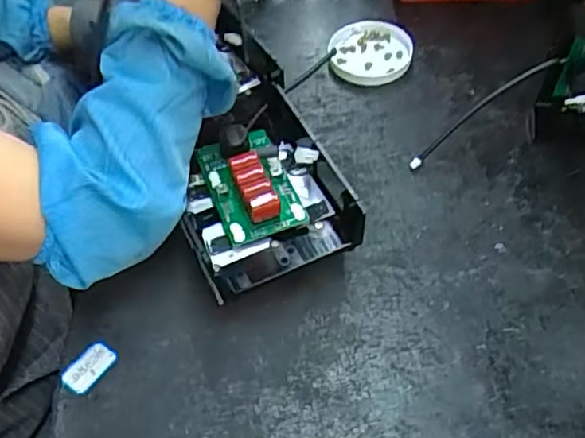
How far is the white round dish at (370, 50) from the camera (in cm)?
75.5
